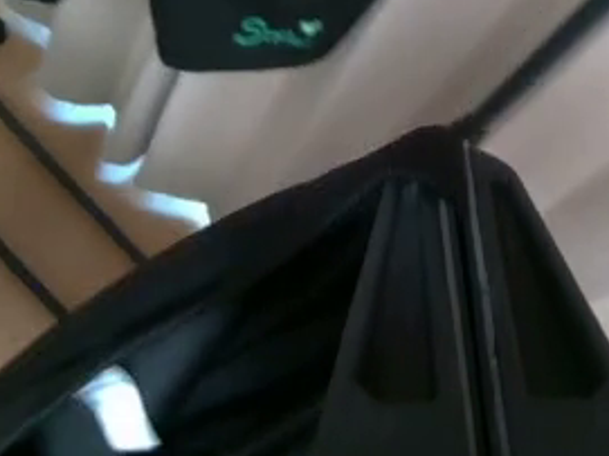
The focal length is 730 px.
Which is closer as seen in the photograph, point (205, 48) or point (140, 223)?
point (205, 48)

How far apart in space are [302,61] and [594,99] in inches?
13.59

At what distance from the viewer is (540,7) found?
76.7 centimetres

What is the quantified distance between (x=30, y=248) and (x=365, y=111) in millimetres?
665

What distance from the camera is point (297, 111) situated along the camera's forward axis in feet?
3.478

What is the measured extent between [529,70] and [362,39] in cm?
38.2

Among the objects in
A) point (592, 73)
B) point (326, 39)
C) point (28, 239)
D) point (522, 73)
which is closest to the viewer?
point (522, 73)

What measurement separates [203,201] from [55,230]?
26.7 centimetres

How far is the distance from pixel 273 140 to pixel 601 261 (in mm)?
529

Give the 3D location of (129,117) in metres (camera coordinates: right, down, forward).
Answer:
(-0.298, -0.191, 1.308)

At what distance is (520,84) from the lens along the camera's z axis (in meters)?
0.542

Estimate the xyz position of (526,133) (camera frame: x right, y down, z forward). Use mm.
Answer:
(254, -108, 817)

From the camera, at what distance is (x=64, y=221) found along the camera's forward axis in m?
1.366

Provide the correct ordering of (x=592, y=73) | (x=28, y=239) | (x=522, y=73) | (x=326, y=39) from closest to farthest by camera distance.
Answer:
(x=522, y=73) → (x=592, y=73) → (x=326, y=39) → (x=28, y=239)

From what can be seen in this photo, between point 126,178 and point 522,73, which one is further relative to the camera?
point 126,178

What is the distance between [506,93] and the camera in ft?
1.828

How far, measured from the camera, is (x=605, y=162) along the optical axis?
837mm

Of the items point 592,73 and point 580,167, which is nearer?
point 592,73

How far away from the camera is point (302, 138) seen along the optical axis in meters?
1.058

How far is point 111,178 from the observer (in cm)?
143.8

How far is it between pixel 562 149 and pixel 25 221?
3.066ft

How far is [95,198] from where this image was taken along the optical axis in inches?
55.31

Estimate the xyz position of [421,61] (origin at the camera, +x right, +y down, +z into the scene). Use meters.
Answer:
(0.146, -0.207, 0.901)
